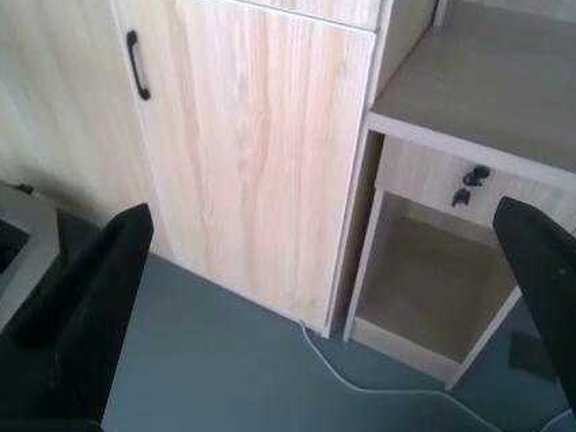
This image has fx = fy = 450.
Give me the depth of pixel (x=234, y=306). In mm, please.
about 1189 mm
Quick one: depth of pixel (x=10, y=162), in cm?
about 125.5 cm
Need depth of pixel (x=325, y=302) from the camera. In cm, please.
about 99.8 cm
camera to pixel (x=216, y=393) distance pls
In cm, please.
about 103.8 cm
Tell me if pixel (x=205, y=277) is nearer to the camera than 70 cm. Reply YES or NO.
NO
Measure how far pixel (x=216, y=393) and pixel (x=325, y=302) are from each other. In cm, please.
about 34.3 cm
